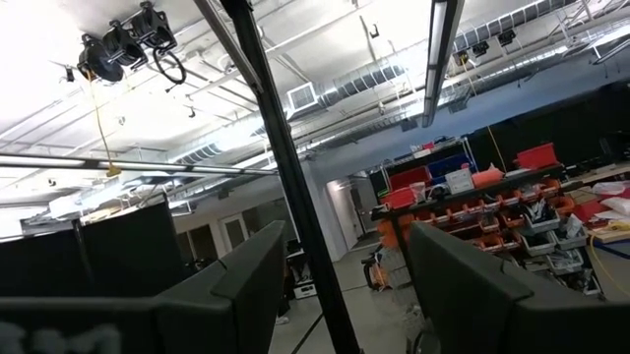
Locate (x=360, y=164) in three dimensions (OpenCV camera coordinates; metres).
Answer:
(0.742, -0.238, 5.325)

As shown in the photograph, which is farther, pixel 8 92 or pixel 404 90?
pixel 404 90

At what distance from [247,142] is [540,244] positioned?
374.1cm

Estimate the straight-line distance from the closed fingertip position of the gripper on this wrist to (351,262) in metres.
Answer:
5.737

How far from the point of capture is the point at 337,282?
0.589 meters

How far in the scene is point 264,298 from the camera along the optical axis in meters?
0.078

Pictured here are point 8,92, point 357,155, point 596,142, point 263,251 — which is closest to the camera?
point 263,251

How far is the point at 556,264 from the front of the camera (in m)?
1.811

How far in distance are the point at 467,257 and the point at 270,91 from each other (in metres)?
0.592

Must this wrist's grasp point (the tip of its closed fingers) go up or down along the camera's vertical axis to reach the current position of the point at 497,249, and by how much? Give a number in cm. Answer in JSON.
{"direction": "down", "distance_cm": 41.3}

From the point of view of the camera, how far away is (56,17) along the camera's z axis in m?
2.173

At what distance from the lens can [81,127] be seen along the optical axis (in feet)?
11.639

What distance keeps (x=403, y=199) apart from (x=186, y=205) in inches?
167.93

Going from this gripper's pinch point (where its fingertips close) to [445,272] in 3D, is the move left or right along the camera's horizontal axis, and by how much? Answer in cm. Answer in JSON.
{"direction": "right", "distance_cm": 2.2}

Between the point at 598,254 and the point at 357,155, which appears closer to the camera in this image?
the point at 598,254

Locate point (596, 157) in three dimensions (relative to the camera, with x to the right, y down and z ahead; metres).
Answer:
(3.456, -0.262, 3.894)

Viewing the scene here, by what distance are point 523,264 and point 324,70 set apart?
3.036m

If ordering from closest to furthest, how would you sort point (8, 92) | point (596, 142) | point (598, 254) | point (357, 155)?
point (598, 254) < point (8, 92) < point (596, 142) < point (357, 155)

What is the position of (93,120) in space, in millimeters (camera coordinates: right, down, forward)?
(-2476, -650, 3499)

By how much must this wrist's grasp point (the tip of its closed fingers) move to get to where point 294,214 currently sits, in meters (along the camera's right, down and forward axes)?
(-0.051, 0.049, 0.492)

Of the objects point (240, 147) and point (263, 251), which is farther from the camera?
point (240, 147)

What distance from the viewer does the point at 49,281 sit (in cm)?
169.9

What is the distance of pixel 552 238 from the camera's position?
1.802 metres

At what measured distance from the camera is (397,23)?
3.407 metres

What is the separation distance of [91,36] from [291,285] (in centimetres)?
447.3

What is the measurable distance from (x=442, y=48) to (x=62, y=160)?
3130 mm

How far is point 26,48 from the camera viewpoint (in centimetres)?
234.2
